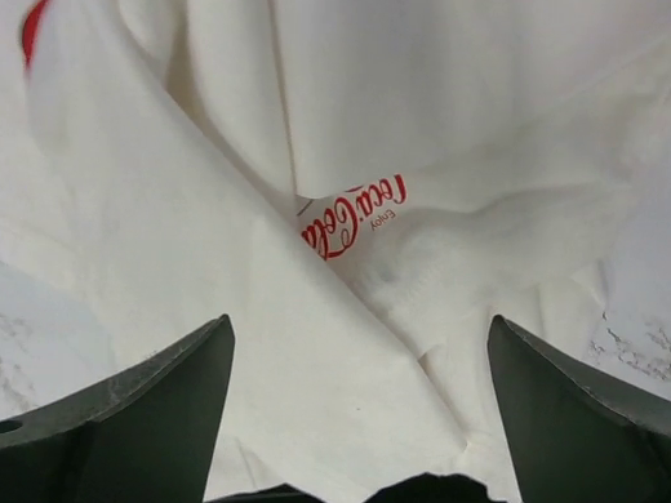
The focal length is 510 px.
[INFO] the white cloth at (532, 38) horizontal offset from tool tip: right: 64mm
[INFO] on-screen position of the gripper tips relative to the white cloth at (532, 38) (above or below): below
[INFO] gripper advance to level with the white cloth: 101mm
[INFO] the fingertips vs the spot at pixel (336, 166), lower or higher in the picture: lower
